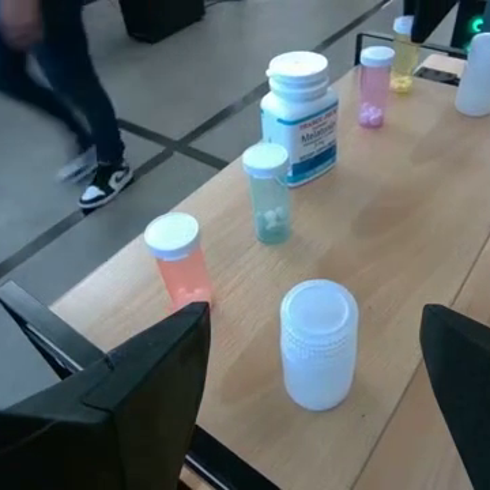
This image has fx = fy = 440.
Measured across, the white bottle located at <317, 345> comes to 3 centimeters.
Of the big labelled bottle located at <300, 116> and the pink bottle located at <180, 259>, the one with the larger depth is the big labelled bottle.
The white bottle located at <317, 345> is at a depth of 17 centimeters.
